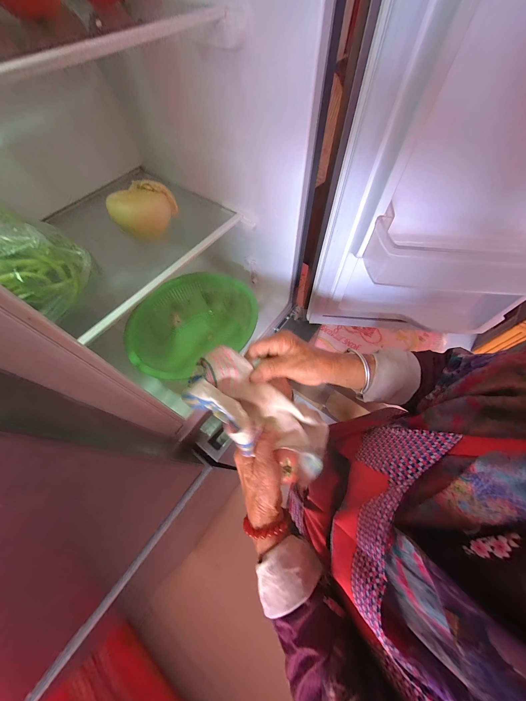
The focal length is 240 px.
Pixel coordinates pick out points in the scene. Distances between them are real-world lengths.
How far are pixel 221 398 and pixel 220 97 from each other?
0.362 meters

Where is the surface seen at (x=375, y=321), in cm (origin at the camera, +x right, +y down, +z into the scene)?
(23.7, -6.1, 49.7)

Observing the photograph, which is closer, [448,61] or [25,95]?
[448,61]

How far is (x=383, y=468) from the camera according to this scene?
0.812ft

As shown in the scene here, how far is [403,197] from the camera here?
0.312 metres

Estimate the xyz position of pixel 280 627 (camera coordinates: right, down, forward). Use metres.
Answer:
(0.018, 0.278, 0.238)

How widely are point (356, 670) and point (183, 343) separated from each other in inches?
18.64

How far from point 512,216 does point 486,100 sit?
0.528ft

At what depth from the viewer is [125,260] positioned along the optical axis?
0.500m

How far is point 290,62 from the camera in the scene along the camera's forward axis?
22.7 centimetres

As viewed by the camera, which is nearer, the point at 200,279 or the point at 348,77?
the point at 348,77

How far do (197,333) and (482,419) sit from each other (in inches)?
17.69

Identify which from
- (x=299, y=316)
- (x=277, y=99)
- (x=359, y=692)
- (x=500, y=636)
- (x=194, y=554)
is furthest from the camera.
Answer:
(x=194, y=554)

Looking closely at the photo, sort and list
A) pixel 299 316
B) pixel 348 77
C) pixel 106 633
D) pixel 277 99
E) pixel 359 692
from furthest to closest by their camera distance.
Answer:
1. pixel 106 633
2. pixel 299 316
3. pixel 277 99
4. pixel 348 77
5. pixel 359 692

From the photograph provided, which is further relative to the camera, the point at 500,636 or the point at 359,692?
the point at 359,692

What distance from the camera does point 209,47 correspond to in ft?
0.805

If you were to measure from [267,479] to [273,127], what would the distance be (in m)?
0.415

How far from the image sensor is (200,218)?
45.4 cm

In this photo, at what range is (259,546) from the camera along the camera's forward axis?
0.263 meters

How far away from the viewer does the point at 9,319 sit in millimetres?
128

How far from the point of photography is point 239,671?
33.43 inches

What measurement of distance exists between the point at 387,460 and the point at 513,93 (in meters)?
0.363

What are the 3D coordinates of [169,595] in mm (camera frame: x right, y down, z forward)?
(-372, 971, 936)
